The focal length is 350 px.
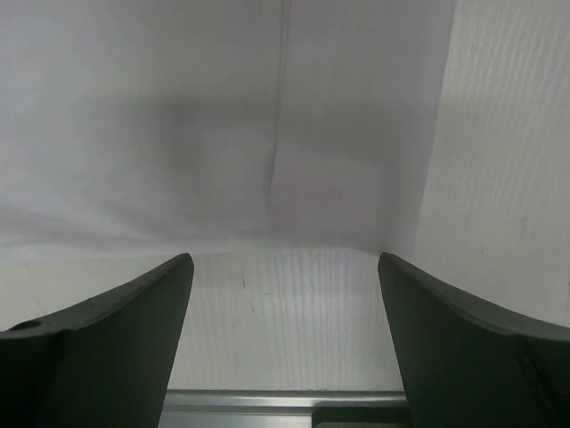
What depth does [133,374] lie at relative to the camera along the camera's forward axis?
0.09 metres

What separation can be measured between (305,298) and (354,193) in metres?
0.07

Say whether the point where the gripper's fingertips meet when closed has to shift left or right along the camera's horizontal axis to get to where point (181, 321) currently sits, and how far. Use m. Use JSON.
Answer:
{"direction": "left", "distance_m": 0.038}

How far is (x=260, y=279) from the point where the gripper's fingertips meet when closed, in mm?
45

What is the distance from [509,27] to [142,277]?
16.3 cm

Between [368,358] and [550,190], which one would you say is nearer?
[550,190]

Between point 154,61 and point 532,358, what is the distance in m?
0.15

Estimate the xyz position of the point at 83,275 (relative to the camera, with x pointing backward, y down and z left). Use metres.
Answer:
(-0.194, 0.032, 0.114)

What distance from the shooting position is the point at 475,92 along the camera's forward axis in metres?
0.14

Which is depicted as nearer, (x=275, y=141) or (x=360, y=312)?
(x=275, y=141)

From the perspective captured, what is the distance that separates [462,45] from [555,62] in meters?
0.04

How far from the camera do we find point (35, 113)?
0.507 feet

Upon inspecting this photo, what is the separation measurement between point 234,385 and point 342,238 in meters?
0.13

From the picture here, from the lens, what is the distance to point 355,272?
0.18 metres

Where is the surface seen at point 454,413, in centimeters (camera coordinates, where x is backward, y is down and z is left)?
(-8.2, 4.6, -4.0)

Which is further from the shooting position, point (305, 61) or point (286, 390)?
point (286, 390)

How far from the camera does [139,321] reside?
0.10m

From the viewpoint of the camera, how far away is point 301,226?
0.570 ft

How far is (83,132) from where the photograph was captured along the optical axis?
157 millimetres

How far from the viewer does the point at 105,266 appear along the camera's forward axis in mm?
191

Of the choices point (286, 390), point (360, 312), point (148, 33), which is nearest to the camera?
point (148, 33)

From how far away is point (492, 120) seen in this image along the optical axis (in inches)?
5.79

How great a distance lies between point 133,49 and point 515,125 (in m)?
0.16

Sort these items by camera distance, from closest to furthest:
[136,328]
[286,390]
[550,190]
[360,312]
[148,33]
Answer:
[136,328] < [148,33] < [550,190] < [360,312] < [286,390]

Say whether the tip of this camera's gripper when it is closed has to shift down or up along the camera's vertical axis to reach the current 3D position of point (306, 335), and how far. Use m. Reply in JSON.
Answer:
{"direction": "down", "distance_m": 0.052}

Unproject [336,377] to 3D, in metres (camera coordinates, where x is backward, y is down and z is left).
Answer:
(-0.222, 0.102, -0.032)

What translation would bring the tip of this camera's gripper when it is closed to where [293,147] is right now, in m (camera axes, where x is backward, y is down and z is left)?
(-0.006, -0.049, -0.005)
